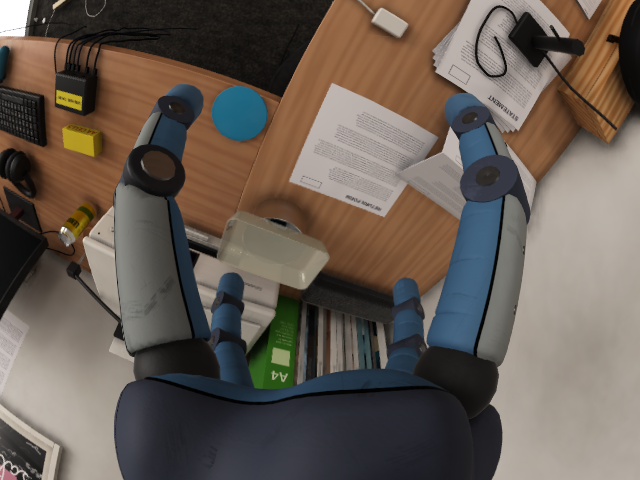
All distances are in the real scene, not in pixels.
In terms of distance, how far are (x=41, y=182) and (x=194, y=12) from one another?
88.0 cm

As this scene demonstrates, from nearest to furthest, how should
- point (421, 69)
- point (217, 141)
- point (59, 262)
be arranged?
point (421, 69) → point (217, 141) → point (59, 262)

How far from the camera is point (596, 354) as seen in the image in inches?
9.13

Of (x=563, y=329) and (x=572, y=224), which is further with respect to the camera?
(x=572, y=224)

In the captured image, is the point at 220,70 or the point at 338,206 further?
the point at 220,70

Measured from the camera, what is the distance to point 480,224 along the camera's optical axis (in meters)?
0.053

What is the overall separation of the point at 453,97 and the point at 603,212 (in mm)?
514

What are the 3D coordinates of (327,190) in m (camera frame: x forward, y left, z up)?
(0.501, -0.014, 0.095)

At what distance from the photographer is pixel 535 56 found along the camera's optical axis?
0.863ft

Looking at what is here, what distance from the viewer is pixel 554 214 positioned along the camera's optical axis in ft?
1.317

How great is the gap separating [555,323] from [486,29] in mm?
522

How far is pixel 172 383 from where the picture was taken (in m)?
0.034

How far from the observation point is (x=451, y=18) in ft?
0.894

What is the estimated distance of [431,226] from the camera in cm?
55.5

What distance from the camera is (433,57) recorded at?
0.318 meters

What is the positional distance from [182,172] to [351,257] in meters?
0.574

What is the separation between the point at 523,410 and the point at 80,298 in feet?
4.176

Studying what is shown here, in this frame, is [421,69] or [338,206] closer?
[421,69]

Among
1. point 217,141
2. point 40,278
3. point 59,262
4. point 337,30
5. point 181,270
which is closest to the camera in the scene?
point 181,270

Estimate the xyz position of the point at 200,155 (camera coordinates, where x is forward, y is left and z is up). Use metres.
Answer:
(0.449, 0.227, 0.160)

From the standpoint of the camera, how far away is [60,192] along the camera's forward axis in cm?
48.5

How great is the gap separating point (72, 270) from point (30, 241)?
0.206m

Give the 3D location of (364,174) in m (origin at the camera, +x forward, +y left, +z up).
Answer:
(0.476, -0.082, 0.121)
